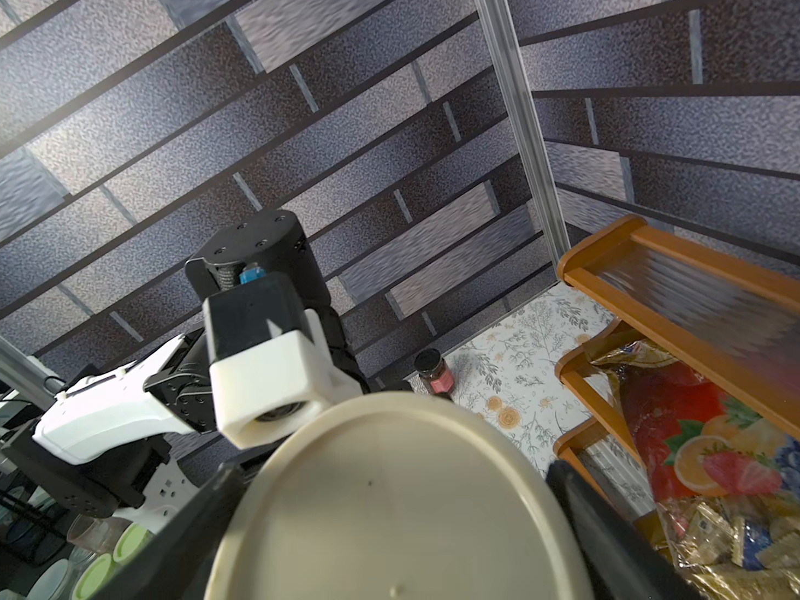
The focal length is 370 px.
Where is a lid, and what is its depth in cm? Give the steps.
Position in the image: (398, 503)
Endpoints: (244, 496), (553, 496)
Apparent span = 553 - 244 = 309 px
Actual span ≈ 6.8 cm
Distance from the camera = focal length * actual span / apparent span = 370 * 6.8 / 309 = 8.1 cm
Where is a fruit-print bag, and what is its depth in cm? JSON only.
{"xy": [758, 505], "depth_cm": 26.9}
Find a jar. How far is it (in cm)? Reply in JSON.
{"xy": [434, 373], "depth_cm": 70.1}
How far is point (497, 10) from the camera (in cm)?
60.4
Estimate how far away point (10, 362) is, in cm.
63.3
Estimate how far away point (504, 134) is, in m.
0.72
